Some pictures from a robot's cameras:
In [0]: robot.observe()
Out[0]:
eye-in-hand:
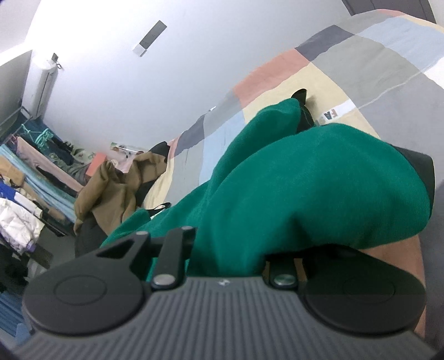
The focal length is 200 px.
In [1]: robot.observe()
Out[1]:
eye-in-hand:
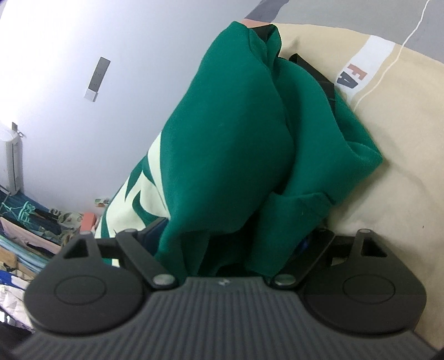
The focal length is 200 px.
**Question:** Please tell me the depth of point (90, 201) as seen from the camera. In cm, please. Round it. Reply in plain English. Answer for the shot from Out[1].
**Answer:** Relative to the camera, point (90, 201) sits at a depth of 171 centimetres.

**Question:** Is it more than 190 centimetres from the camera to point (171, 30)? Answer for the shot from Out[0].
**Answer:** No

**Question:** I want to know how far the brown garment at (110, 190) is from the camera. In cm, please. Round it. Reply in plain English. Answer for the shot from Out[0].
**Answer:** Relative to the camera, the brown garment at (110, 190) sits at a depth of 66 centimetres.

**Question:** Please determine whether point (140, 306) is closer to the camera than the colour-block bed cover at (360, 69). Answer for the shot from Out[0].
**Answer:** Yes

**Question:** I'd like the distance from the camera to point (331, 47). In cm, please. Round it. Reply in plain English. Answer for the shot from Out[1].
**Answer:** The camera sees point (331, 47) at a depth of 14 centimetres.

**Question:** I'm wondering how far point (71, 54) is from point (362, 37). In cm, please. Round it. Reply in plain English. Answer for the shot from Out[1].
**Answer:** Going straight from point (362, 37) to point (71, 54) covers 164 centimetres.

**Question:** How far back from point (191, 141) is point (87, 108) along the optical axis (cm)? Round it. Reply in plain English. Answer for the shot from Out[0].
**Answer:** The offset in depth of point (87, 108) relative to point (191, 141) is 94 centimetres.

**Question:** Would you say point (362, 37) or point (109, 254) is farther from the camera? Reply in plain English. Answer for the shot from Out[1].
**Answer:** Seen from the camera, of point (362, 37) and point (109, 254) the further one is point (362, 37).

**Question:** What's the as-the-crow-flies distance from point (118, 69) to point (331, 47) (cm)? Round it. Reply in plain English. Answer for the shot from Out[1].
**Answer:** A string stretched from point (118, 69) to point (331, 47) would measure 142 centimetres.

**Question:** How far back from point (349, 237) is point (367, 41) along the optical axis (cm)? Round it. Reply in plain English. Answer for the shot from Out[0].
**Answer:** With point (349, 237) set to zero depth, point (367, 41) sits at 26 centimetres.

